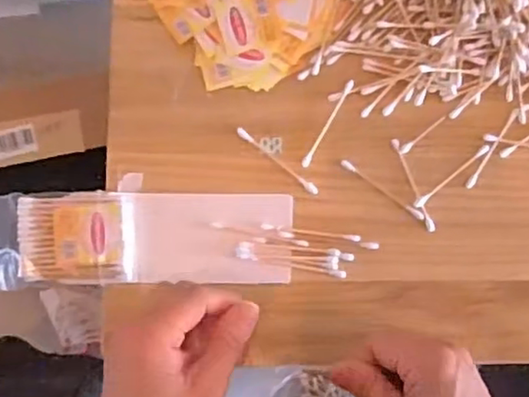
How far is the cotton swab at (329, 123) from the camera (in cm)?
46.9
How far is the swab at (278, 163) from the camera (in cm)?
46.2
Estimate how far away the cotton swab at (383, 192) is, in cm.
46.5
